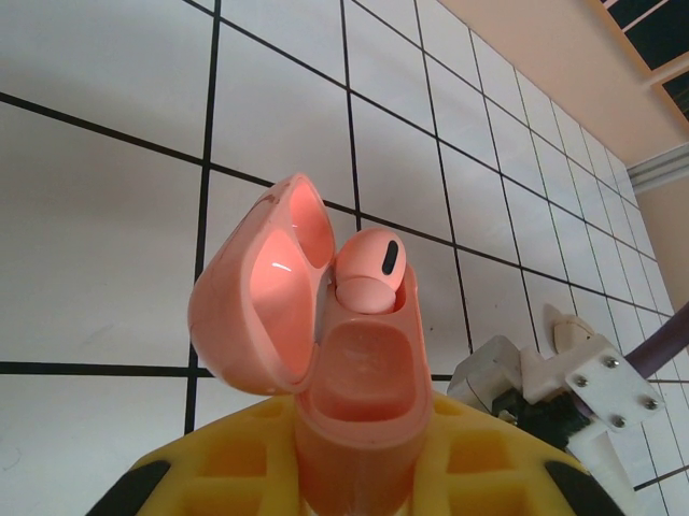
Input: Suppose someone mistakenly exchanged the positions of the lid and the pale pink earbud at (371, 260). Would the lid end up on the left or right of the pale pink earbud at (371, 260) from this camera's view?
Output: right
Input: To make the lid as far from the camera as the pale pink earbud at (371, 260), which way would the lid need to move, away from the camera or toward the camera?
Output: away from the camera
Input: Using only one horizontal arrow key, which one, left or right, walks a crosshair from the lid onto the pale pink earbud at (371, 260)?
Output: right
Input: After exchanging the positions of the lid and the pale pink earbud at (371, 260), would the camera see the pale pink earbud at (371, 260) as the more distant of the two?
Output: no
